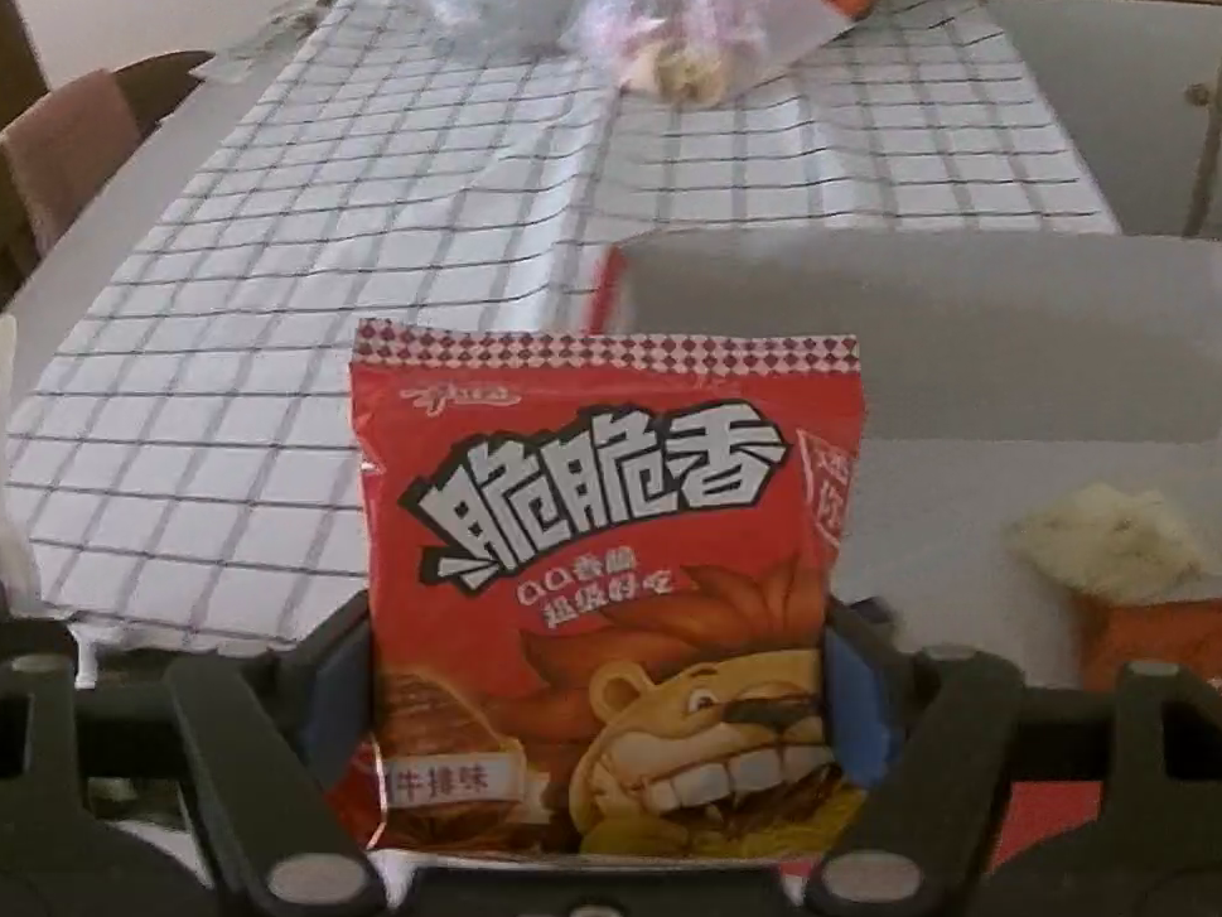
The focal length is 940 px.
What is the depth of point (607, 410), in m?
0.139
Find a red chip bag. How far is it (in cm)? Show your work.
Location: (602, 530)
Edges: (370, 586), (826, 591)
Span in the image = sqrt((826 - 370)**2 + (591 - 586)**2) = 456 px
Physical span ~ 6.4 cm
Depth = focal length * physical span / span in the image = 940 * 6.4 / 456 = 13.2 cm
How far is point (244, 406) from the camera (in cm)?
49.3
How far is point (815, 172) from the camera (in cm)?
58.0
